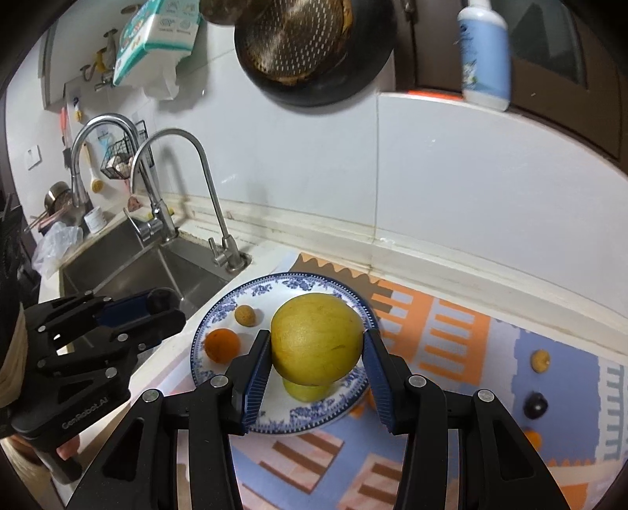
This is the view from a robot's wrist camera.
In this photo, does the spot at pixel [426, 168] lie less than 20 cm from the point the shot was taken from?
no
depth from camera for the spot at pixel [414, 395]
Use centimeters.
6.7 cm
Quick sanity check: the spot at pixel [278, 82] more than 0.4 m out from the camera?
no
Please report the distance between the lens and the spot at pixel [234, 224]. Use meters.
0.478 m
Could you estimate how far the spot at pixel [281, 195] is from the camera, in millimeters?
389 mm
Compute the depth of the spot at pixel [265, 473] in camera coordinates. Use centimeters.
15.4 cm
